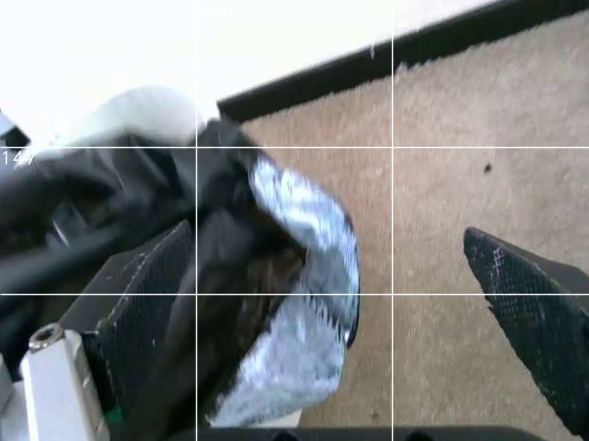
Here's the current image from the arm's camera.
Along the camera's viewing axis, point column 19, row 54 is 57.5 cm out.
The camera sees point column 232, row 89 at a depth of 61.4 cm.
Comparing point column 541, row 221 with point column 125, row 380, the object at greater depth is point column 541, row 221.
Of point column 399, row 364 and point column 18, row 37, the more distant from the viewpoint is point column 18, row 37.
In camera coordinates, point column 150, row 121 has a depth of 29.2 cm.
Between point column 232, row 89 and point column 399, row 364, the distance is 48.4 cm.
